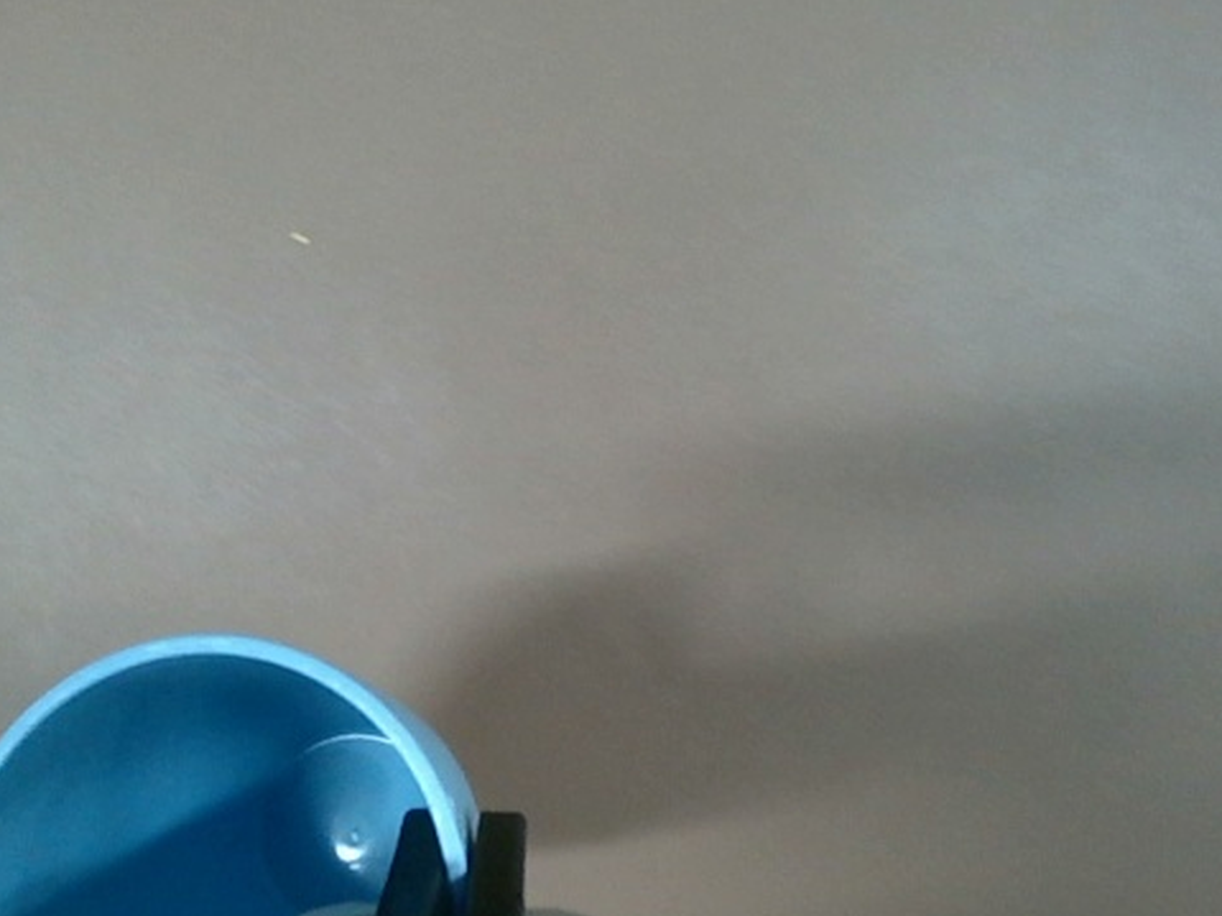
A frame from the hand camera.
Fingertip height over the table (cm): 13.3
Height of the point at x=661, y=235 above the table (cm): 0.0
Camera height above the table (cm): 29.1
